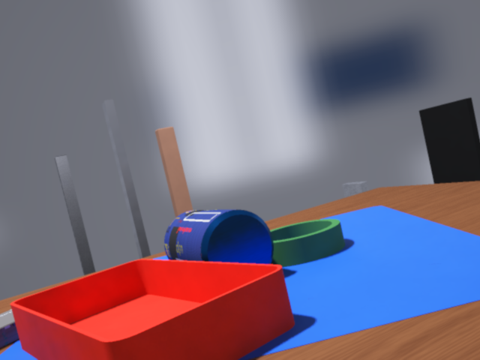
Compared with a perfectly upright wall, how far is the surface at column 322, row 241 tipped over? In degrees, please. 0°.
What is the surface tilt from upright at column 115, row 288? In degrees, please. 0°.
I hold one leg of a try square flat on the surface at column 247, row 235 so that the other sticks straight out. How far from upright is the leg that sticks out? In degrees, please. 90°.
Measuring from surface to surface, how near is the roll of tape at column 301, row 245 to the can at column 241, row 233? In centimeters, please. 0.6 cm.
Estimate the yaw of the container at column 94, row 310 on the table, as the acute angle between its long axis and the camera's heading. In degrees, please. 37°.
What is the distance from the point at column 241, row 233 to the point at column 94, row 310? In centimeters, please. 14.8 cm.
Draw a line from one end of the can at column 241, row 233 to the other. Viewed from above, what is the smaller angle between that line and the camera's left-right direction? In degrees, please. 66°.
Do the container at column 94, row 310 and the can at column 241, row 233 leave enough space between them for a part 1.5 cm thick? No.
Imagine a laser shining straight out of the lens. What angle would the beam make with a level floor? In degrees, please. 2°.
